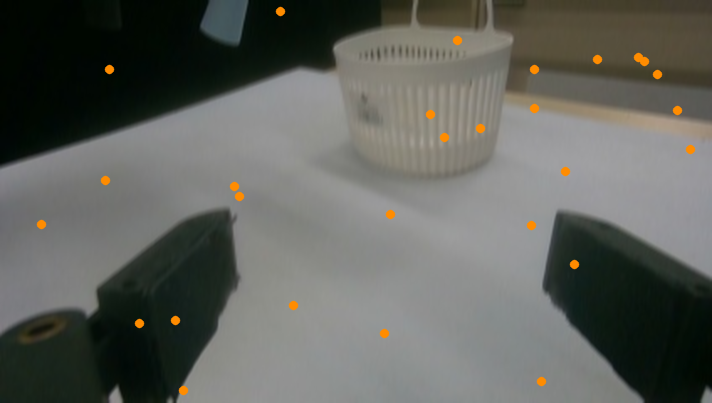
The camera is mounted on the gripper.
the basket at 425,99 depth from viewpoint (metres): 0.284
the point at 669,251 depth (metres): 0.226
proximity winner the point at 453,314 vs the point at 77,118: point at 453,314
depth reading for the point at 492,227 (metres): 0.262
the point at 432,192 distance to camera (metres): 0.306
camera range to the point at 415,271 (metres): 0.235
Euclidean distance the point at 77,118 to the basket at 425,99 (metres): 0.602
